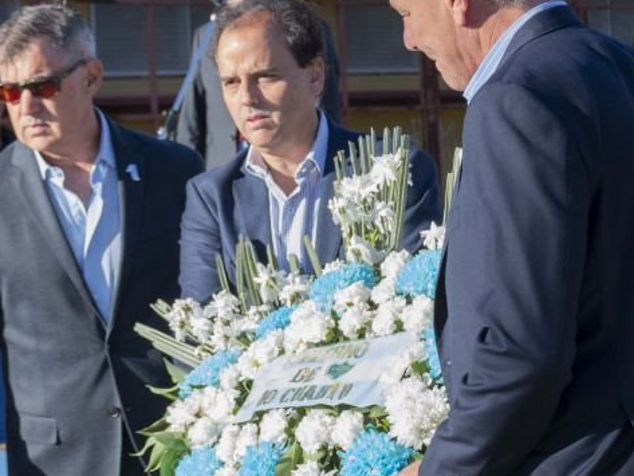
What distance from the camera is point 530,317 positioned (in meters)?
2.53

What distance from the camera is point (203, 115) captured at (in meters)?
7.81

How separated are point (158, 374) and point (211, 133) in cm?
316

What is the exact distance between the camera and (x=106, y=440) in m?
4.56

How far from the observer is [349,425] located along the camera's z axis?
3.19 metres

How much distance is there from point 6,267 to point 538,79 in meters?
2.32

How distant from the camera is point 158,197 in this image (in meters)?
4.73

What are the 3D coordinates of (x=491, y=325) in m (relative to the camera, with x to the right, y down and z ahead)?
(0.26, 0.13, 2.57)

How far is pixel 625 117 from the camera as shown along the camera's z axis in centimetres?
263

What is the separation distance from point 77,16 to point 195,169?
1.79 ft

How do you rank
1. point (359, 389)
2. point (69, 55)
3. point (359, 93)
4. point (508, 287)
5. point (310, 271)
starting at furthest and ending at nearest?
1. point (359, 93)
2. point (69, 55)
3. point (310, 271)
4. point (359, 389)
5. point (508, 287)

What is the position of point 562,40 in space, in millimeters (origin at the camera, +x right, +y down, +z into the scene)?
(383, -308, 2708)

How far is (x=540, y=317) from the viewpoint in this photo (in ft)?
8.29

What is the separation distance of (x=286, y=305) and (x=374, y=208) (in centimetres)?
28

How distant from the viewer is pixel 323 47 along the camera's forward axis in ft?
14.2

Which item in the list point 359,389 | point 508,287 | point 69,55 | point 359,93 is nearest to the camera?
point 508,287

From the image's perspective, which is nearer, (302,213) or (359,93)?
(302,213)

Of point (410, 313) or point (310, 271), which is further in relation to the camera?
point (310, 271)

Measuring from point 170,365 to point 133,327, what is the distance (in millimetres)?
607

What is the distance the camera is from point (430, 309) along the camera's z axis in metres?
3.30

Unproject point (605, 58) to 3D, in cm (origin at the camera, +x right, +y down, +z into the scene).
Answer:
(45, -28, 272)

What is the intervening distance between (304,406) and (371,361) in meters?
0.16

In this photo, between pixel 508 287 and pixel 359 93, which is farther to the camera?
pixel 359 93
